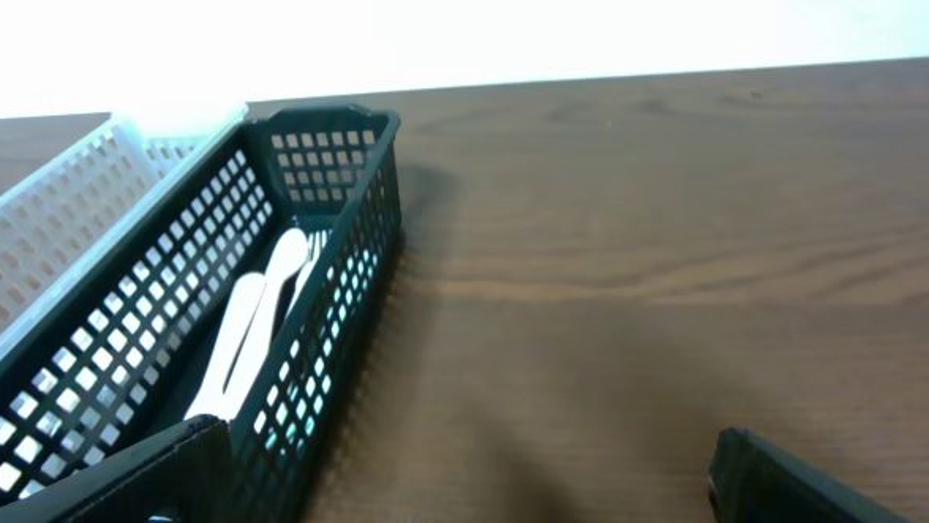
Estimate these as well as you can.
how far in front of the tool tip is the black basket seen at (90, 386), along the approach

5.2 in.

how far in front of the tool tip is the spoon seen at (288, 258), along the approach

10.5 in.

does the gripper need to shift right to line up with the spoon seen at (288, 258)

No.

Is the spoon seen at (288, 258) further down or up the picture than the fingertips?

Up.

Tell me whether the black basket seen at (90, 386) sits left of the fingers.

Yes.

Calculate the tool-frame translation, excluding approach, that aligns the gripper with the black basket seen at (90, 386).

Left by 7.4 in and down by 3.3 in.

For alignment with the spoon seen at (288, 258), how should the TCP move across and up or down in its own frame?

Left by 5.2 in and down by 2.8 in.

